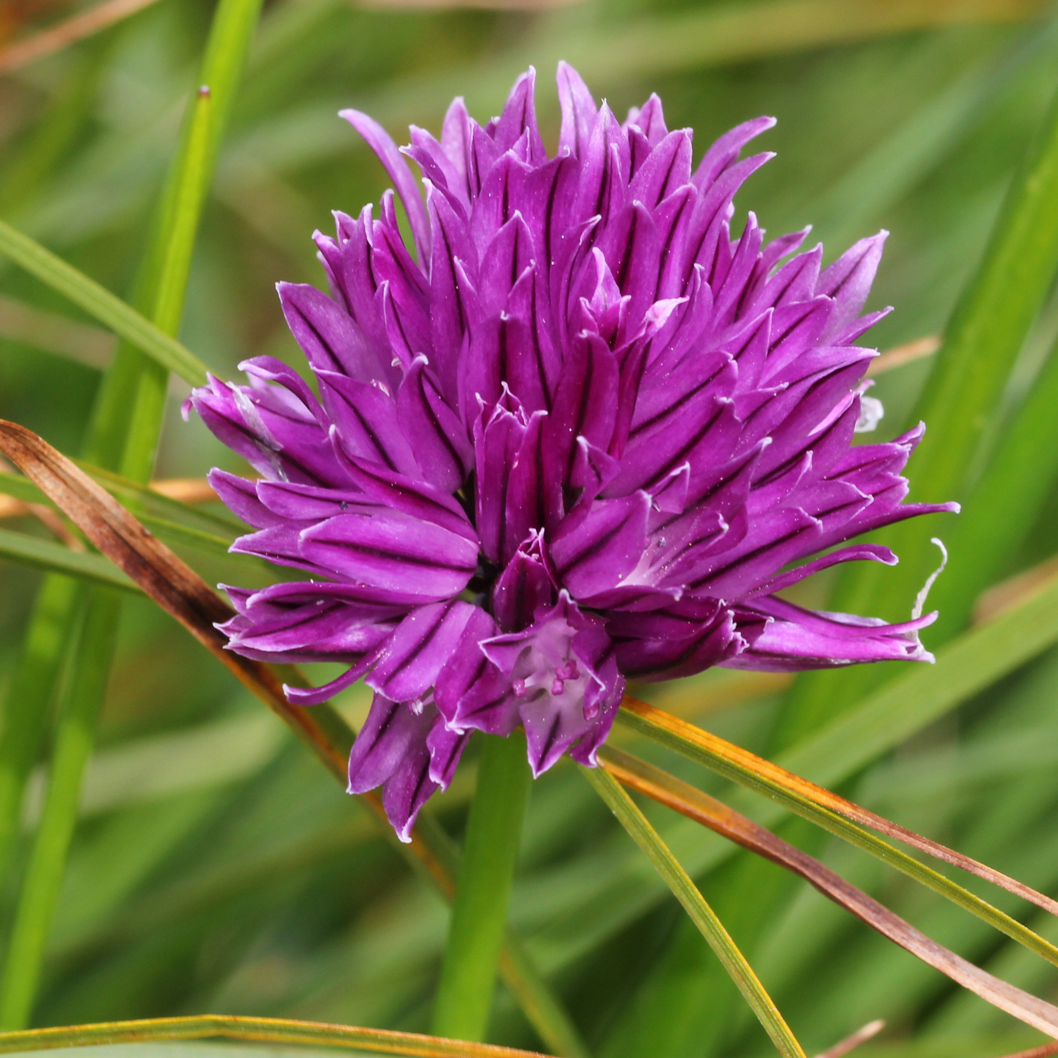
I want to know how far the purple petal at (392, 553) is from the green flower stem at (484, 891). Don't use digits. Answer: Two centimetres
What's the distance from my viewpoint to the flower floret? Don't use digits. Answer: Seven centimetres
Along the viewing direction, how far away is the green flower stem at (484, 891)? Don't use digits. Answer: Eight centimetres
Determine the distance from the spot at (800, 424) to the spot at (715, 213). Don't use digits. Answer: One centimetre
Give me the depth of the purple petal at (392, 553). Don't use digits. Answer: Seven centimetres
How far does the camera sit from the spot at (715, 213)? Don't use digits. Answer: Eight centimetres
